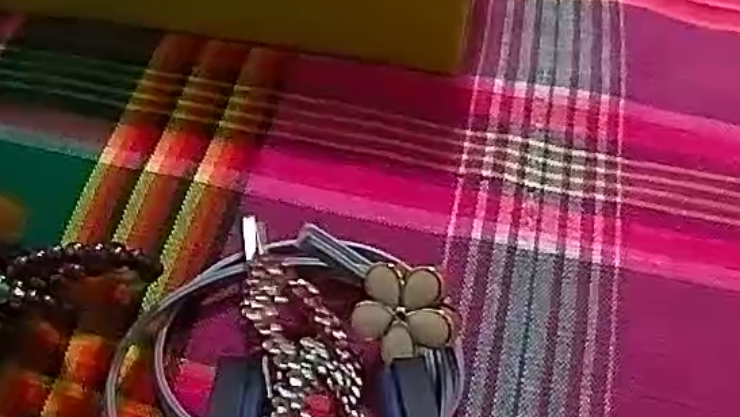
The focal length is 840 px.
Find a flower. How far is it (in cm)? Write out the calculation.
Location: (405, 316)
Edges: (351, 324), (444, 295)
Apparent span = sqrt((444 - 351)^2 + (324 - 295)^2) = 97 px
Real span ≈ 1.5 cm
Depth = focal length * real span / apparent span = 840 * 1.5 / 97 = 13.0 cm
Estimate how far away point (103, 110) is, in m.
0.17
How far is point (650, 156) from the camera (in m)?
0.16
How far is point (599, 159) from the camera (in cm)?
16.2
